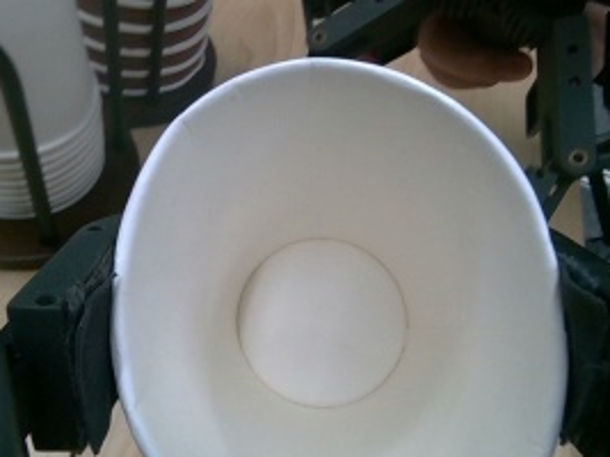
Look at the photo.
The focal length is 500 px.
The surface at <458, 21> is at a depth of 18.1 cm.
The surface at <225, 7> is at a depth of 36.0 cm.
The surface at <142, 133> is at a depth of 27.8 cm.
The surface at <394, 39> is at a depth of 18.2 cm.
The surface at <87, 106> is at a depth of 20.4 cm.
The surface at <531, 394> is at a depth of 7.5 cm.
